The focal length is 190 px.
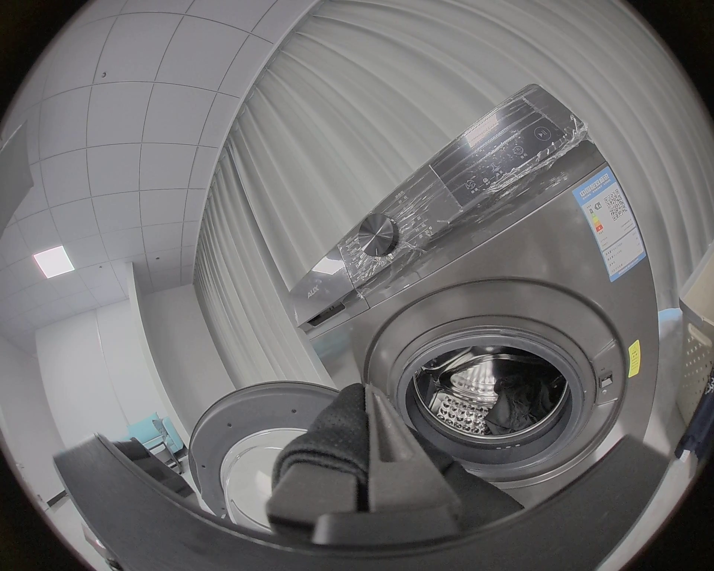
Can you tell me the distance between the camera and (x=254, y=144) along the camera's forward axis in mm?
1236

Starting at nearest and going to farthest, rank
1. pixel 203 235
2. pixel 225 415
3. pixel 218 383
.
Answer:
pixel 225 415 < pixel 203 235 < pixel 218 383

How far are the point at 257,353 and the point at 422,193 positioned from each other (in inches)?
85.60

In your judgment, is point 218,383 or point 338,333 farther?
point 218,383

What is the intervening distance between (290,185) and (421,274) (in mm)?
1142

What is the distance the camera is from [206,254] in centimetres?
240.9

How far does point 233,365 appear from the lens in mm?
2674

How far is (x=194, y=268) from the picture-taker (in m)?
3.186

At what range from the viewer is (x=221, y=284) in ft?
7.109

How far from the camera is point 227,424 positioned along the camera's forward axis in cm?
26.3

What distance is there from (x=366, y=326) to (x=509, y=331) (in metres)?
0.215

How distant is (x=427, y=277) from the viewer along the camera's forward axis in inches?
9.56

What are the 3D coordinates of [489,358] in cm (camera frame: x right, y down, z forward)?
(38.2, 21.6, 47.4)

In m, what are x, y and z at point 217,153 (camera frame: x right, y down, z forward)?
(-1.571, -1.470, 1.596)

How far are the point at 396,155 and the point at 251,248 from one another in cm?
131.3

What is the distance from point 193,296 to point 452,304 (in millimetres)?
4857

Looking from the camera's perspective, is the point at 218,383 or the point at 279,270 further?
the point at 218,383

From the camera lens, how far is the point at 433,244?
0.740 ft

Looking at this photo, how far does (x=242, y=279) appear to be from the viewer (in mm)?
1693

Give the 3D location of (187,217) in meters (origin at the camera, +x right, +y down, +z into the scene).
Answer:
(-2.407, -0.954, 2.074)

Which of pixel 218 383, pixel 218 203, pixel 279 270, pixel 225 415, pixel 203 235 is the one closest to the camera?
pixel 225 415

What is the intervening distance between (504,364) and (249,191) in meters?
1.880

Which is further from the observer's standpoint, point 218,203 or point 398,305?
point 218,203
